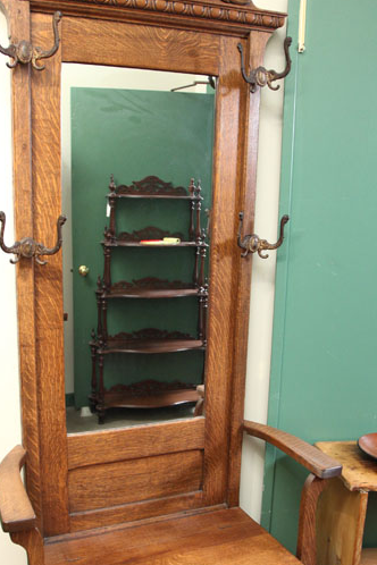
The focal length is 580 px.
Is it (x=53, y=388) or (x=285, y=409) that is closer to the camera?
(x=53, y=388)

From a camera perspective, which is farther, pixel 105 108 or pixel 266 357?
pixel 266 357

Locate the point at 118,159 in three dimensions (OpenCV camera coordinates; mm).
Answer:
(-217, -375, 1844)

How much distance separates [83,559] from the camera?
1.69 metres

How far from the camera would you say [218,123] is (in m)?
1.95

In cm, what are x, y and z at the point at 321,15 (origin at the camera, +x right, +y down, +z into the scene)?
(44, -88, 207)

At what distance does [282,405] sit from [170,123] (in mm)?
1078

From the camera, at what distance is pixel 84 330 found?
6.04 feet

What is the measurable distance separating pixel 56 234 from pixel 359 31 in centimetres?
125

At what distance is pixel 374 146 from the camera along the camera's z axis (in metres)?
2.18

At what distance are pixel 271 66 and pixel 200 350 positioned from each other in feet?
3.26

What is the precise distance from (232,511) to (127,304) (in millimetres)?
850

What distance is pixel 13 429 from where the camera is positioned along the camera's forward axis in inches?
72.7

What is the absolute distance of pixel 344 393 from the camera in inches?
88.0

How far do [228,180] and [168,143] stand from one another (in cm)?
24

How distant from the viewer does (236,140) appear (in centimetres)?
199

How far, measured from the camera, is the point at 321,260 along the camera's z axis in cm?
217

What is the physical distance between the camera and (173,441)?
197 centimetres

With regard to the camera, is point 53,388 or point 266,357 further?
point 266,357

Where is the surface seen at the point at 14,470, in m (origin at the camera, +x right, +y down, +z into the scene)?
(-0.49, 0.53, 1.59)

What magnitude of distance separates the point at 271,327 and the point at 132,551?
3.03 ft
